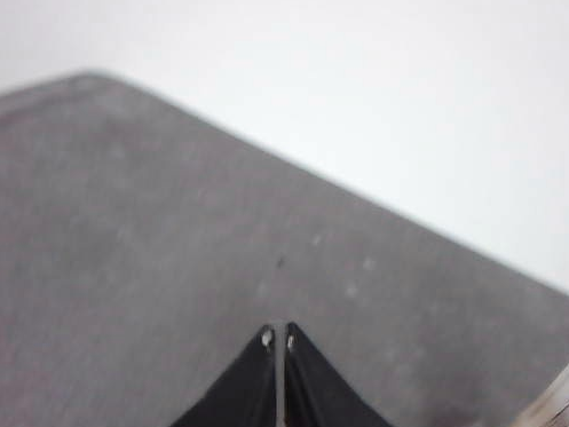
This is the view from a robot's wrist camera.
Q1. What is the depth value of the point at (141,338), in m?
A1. 0.348 metres

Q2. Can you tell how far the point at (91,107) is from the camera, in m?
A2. 0.634 metres

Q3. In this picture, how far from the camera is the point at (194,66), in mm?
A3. 708 millimetres

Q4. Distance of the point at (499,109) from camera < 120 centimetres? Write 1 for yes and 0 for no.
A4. 1

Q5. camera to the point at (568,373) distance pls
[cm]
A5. 24.1 centimetres

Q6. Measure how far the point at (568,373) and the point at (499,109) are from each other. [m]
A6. 0.474 metres

